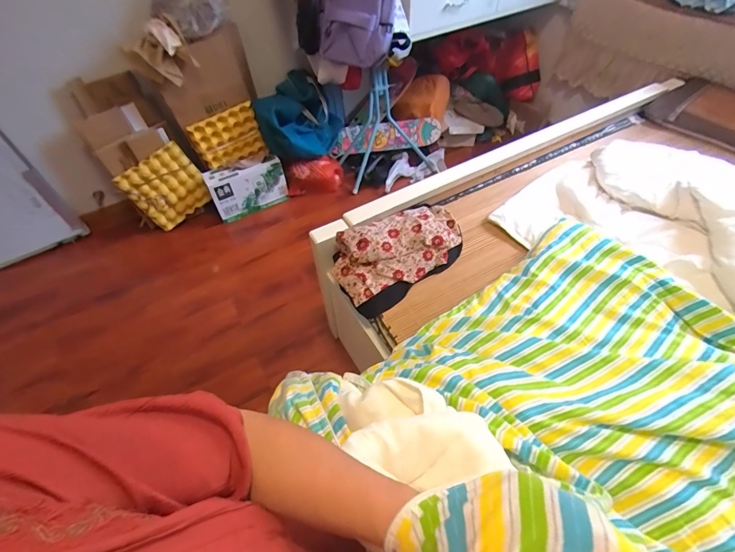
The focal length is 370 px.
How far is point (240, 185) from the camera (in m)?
1.609
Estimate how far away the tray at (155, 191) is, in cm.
158.6
